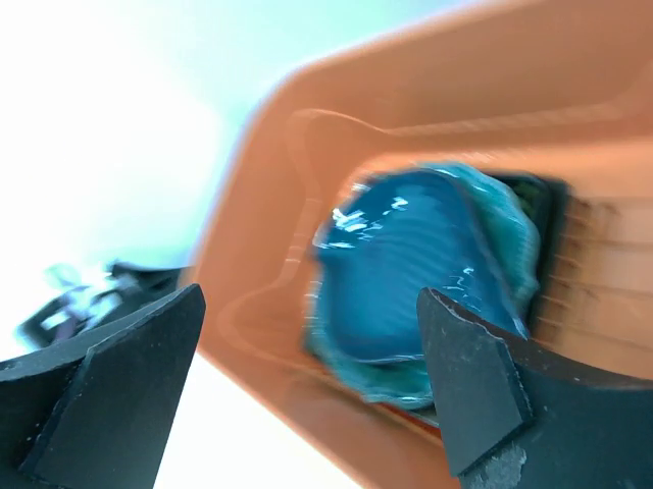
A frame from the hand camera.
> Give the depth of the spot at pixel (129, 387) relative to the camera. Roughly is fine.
It's 9cm away.
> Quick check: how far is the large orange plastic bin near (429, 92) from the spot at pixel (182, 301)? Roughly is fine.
Estimated: 27cm.
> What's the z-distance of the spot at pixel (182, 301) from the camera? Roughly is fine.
Estimated at 13cm.
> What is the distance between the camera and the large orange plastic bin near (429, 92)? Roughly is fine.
Roughly 32cm.
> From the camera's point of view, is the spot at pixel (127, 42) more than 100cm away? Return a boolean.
false
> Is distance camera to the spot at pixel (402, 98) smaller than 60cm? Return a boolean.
true
